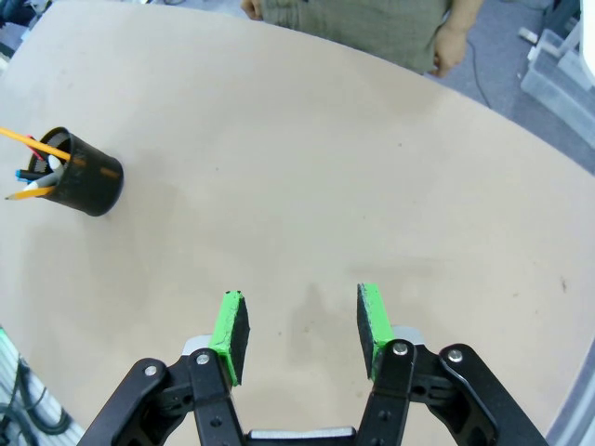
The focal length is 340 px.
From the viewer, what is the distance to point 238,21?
1.305 ft

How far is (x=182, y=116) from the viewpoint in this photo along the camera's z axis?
0.38 m

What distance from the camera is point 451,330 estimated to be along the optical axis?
11.59 inches

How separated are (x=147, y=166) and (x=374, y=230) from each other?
10.74 inches

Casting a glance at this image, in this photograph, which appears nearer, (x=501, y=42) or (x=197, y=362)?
(x=197, y=362)

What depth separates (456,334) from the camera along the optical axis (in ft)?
0.96

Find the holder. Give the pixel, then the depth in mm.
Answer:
[82,181], 309 mm

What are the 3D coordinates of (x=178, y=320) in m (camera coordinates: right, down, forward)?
(-0.128, 0.095, 0.336)

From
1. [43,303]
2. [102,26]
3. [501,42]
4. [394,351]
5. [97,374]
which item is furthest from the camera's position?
[501,42]

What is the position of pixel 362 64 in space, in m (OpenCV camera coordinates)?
(0.074, -0.194, 0.357)

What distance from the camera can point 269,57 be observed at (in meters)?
0.38

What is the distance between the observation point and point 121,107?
15.79 inches

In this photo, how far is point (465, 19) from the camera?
43.7 centimetres

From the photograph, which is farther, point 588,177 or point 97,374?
point 97,374

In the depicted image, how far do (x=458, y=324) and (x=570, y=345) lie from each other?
0.15 m

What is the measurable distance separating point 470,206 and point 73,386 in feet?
1.73

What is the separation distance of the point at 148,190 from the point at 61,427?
21.07 inches

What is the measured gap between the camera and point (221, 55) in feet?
1.28
